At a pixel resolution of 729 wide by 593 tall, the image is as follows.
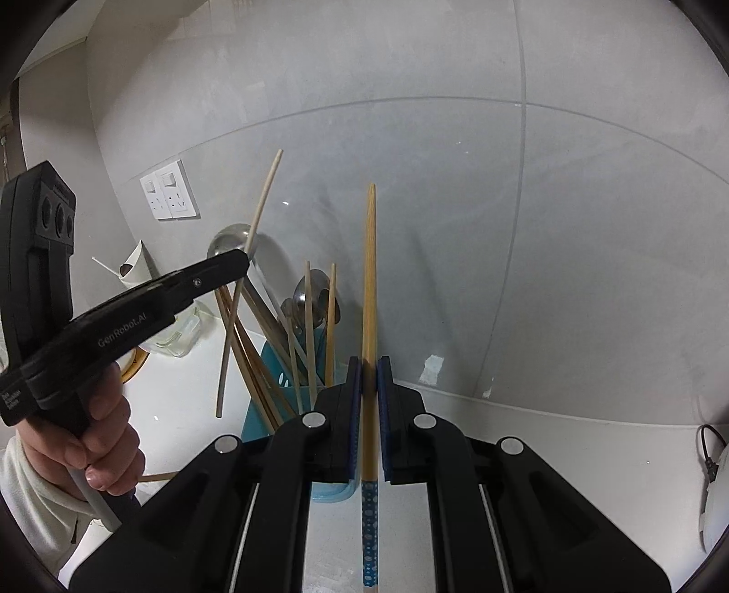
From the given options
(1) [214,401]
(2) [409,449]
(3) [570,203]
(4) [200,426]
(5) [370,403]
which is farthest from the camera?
(1) [214,401]

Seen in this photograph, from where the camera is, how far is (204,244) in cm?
37.3

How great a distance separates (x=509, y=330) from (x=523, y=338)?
0.02 metres

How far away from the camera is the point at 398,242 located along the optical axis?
23.7 centimetres

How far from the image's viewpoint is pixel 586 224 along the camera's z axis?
152 mm

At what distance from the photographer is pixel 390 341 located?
0.33 metres

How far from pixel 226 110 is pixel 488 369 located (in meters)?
0.39

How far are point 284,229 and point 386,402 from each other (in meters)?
0.24

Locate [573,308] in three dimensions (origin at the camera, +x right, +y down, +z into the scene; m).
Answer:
(0.175, 0.010, 0.197)

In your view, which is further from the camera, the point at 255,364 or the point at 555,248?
the point at 255,364

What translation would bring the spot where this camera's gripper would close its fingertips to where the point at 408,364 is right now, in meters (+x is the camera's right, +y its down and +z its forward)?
(0.047, 0.049, 0.217)

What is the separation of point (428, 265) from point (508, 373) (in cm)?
16.1

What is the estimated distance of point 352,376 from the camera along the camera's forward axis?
10.7 centimetres

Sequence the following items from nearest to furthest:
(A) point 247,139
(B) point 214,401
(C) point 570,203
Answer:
(C) point 570,203, (A) point 247,139, (B) point 214,401

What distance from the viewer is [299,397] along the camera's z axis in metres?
0.25

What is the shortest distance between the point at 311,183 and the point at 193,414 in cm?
39.6

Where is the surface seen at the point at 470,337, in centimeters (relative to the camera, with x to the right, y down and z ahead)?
(10.1, 4.1, 27.2)

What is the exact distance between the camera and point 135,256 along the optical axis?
492 millimetres

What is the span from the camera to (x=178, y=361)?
452 mm

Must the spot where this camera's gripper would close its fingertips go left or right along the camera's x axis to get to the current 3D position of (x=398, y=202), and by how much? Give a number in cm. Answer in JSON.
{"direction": "right", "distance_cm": 2.1}

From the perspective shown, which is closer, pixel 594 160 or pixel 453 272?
pixel 594 160

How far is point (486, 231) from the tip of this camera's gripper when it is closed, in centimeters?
13.8

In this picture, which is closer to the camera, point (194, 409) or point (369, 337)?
point (369, 337)

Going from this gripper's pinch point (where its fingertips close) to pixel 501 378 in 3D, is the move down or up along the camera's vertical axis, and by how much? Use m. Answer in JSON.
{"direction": "down", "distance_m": 0.059}

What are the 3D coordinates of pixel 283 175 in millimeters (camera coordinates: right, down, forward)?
(-82, -113, 237)

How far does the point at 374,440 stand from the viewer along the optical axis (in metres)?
0.11

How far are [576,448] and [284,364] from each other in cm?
37.8
